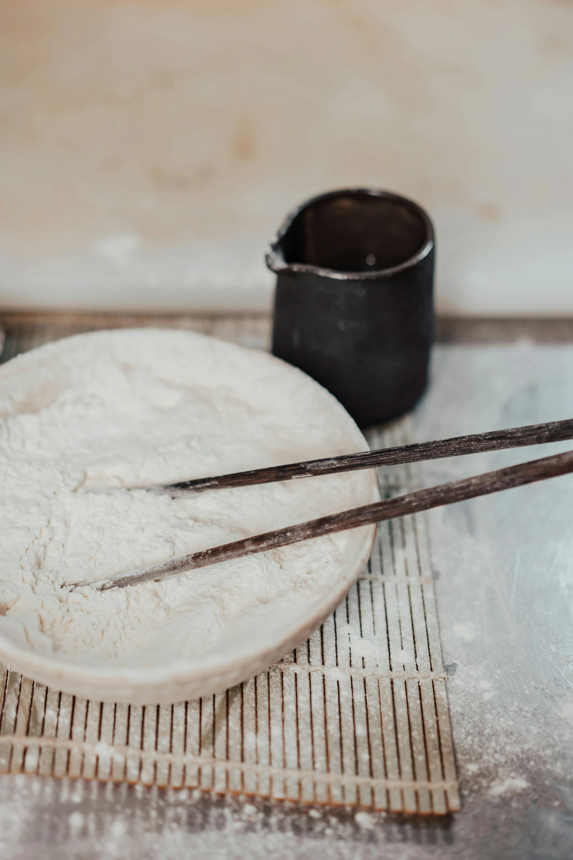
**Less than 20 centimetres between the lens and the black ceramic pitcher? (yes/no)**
no

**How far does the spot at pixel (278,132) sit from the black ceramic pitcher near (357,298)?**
The real-world distance between the black ceramic pitcher near (357,298) and the spot at pixel (278,132) is approximately 18.9 centimetres.

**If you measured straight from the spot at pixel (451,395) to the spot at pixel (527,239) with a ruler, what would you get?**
As the crow flies, the spot at pixel (451,395) to the spot at pixel (527,239) is 11.8 centimetres.

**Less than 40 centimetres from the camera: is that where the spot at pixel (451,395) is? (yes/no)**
no

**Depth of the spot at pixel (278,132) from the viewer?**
In camera coordinates, the spot at pixel (278,132) has a depth of 64.0 centimetres.

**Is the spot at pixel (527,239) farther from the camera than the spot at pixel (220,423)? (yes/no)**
yes

